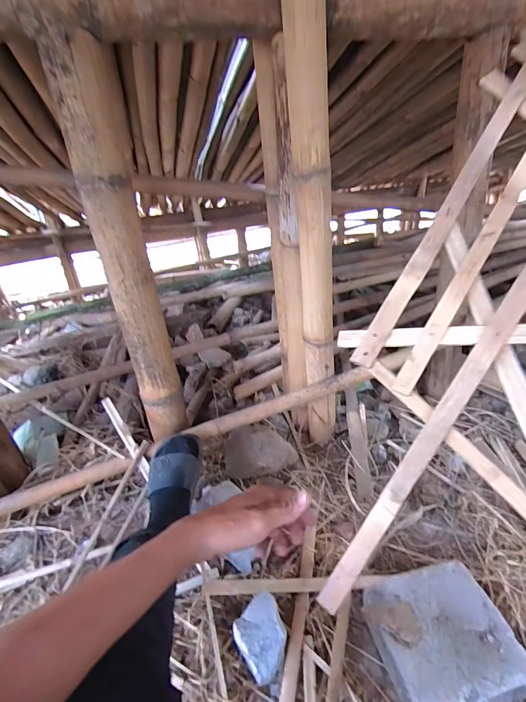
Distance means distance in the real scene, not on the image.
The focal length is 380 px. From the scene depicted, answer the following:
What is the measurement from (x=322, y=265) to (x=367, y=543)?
25.50 inches

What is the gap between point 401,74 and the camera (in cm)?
134.7

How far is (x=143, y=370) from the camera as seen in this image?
95.1cm

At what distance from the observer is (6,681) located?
0.263 m

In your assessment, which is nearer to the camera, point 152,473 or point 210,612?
point 210,612

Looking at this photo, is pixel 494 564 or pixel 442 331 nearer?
pixel 442 331

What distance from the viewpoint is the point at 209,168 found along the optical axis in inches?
84.46

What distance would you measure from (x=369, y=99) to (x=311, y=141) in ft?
3.141

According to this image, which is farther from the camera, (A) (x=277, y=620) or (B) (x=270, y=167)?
(B) (x=270, y=167)

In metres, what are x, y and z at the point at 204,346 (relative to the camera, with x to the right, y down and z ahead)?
(-0.247, -0.019, 1.603)

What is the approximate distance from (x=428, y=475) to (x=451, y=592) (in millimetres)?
353

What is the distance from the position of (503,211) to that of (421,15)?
2.242 feet

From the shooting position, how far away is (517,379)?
0.399 m

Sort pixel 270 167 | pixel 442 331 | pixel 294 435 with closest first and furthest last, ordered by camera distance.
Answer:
1. pixel 442 331
2. pixel 270 167
3. pixel 294 435

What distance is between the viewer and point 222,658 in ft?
2.191

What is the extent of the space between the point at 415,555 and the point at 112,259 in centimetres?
92.5

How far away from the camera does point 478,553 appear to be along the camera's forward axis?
0.791m

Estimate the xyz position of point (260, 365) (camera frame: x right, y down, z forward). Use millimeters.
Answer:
(-11, 55, 1479)

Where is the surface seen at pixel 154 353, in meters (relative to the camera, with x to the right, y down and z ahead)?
(-0.267, 0.007, 0.933)

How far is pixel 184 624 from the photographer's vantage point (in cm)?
70.8

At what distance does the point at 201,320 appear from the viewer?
2084mm

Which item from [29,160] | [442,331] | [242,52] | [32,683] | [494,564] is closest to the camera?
[32,683]

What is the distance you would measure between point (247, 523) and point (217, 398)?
3.415 ft
